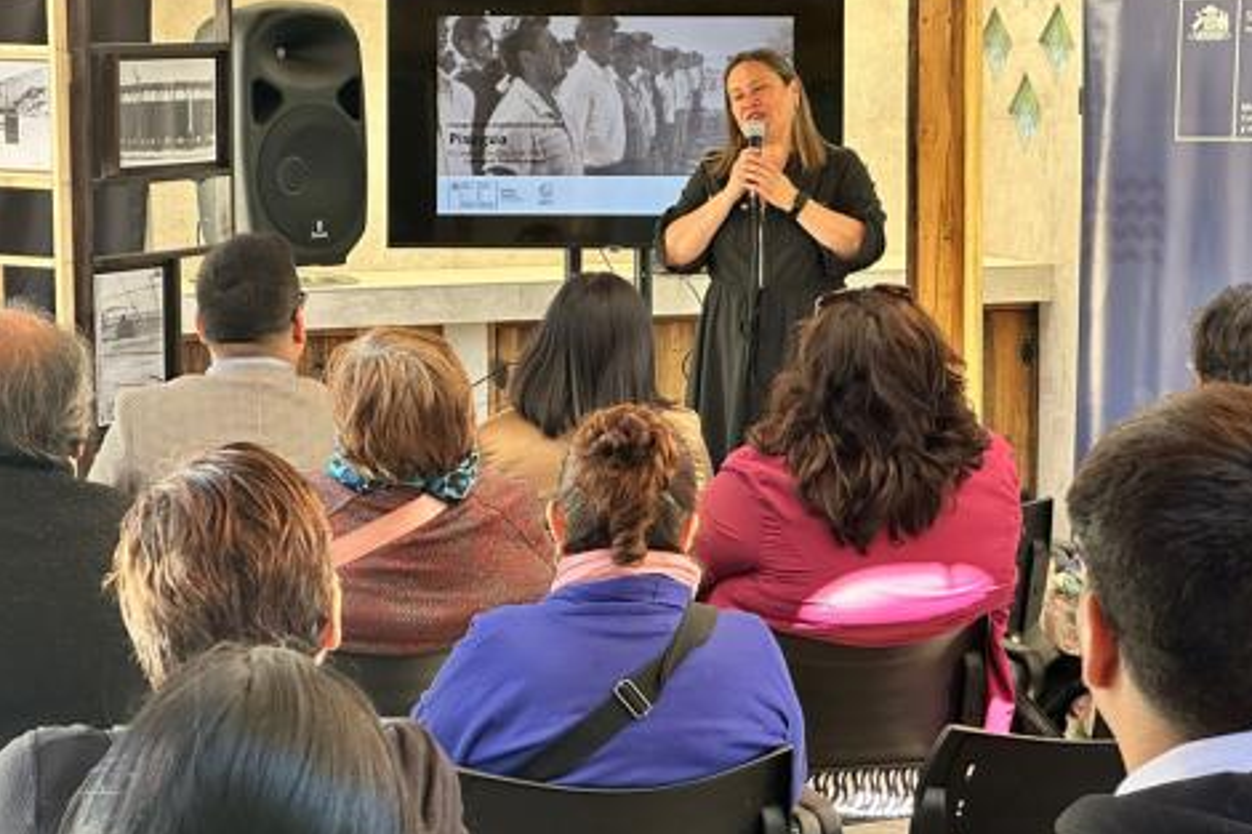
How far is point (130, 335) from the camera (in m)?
5.62
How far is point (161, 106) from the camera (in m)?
5.63
